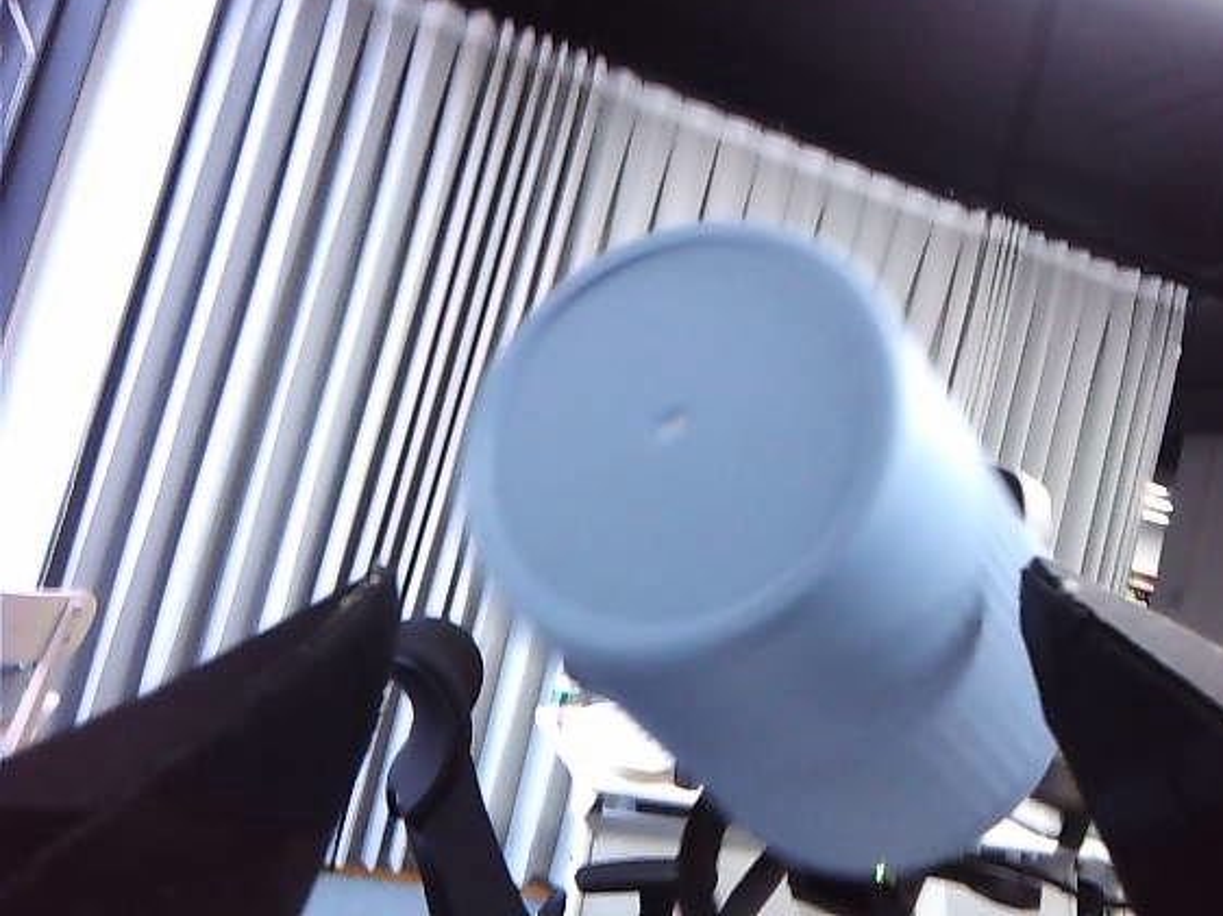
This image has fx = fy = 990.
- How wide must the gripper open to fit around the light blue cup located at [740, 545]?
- 5.7 cm
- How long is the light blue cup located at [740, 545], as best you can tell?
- 9.5 cm
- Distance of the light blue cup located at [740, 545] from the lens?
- 11.3 cm
